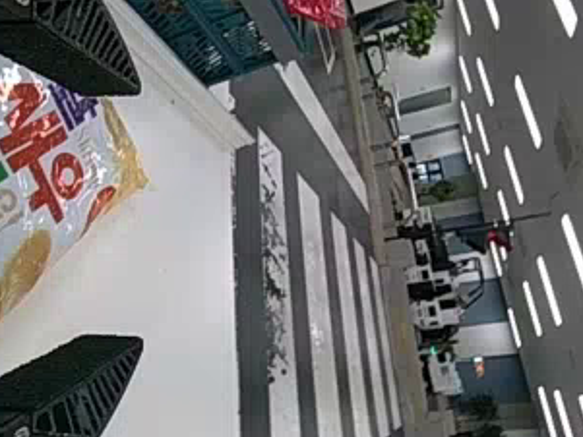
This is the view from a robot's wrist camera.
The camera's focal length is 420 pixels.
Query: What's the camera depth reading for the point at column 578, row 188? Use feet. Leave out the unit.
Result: 16.3
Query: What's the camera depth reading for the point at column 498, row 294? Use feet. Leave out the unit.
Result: 41.7
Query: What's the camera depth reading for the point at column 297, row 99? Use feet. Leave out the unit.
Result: 13.1
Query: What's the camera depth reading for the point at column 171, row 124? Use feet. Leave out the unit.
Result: 1.6
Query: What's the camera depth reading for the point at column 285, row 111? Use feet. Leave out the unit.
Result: 11.7
